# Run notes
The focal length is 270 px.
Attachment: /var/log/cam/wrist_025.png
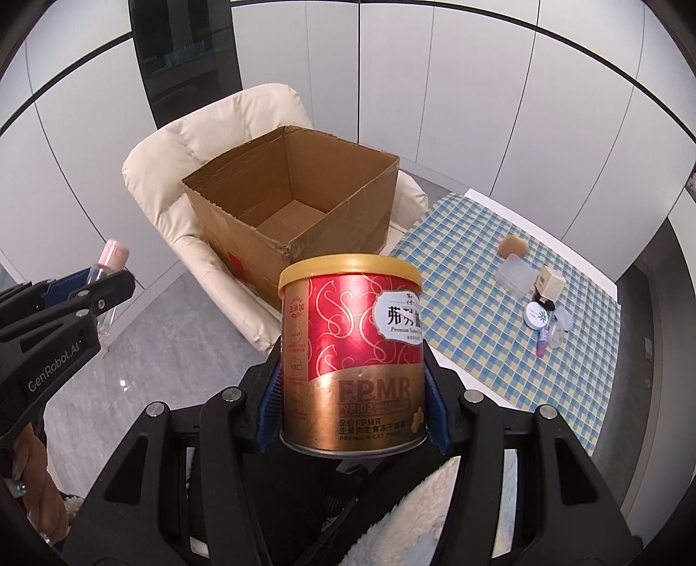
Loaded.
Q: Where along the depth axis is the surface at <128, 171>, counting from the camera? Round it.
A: About 39cm
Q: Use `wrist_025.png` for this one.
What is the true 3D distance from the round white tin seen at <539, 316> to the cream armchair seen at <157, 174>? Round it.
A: About 83cm
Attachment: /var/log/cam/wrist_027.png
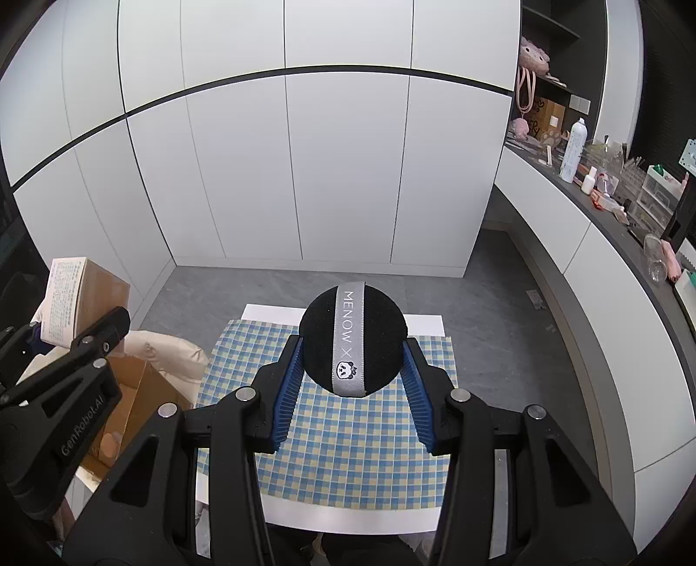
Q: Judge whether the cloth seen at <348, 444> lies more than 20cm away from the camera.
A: Yes
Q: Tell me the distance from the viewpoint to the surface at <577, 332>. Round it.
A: About 103cm
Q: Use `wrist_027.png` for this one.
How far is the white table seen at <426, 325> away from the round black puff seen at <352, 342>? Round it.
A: About 62cm
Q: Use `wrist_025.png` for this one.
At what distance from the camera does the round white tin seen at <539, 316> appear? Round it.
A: About 42cm
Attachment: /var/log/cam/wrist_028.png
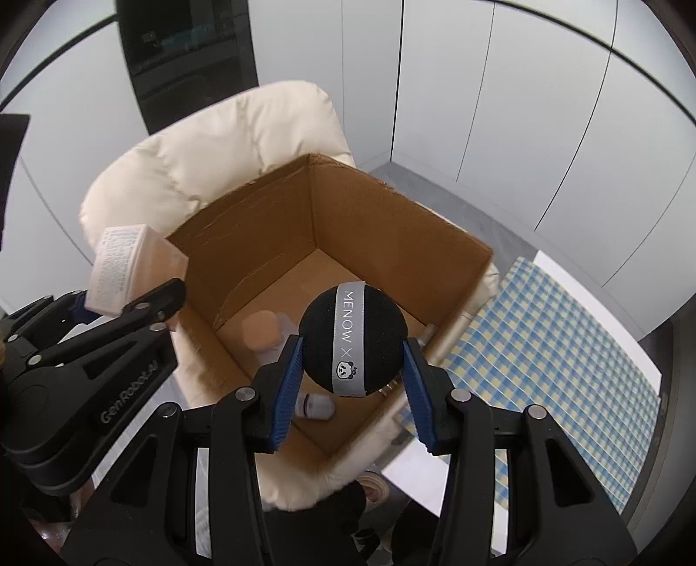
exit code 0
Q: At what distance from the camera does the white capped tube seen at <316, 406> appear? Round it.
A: About 35cm
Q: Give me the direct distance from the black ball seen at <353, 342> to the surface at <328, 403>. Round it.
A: About 29cm
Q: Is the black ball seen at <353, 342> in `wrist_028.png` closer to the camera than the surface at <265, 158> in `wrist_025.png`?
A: Yes
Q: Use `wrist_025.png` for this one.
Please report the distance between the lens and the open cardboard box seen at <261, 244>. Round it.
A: About 33cm
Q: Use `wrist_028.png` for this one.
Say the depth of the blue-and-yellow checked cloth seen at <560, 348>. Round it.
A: About 37cm
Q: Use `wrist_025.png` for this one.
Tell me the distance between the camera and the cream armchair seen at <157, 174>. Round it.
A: About 43cm
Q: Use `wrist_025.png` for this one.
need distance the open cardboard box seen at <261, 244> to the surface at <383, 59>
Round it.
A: About 137cm
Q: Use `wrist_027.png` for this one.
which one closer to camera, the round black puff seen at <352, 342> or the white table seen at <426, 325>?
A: The round black puff
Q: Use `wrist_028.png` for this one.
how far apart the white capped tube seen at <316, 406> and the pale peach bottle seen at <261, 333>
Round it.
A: About 13cm
